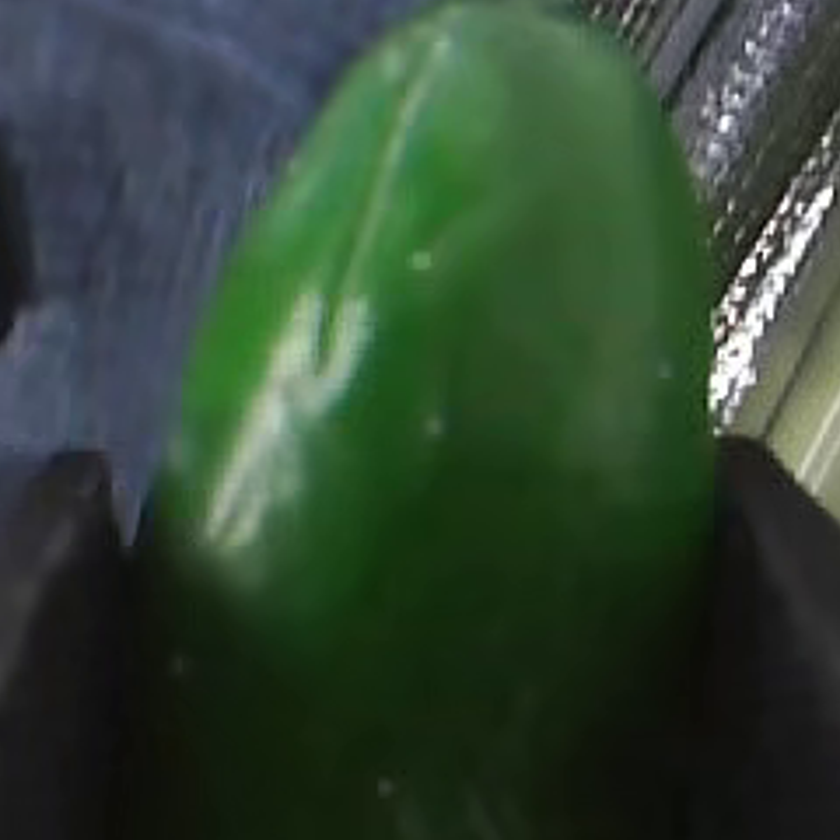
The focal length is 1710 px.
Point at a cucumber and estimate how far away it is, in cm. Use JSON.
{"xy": [425, 474], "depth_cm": 9.4}
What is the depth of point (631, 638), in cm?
10.0
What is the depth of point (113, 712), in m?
0.10
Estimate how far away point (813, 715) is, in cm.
8.5
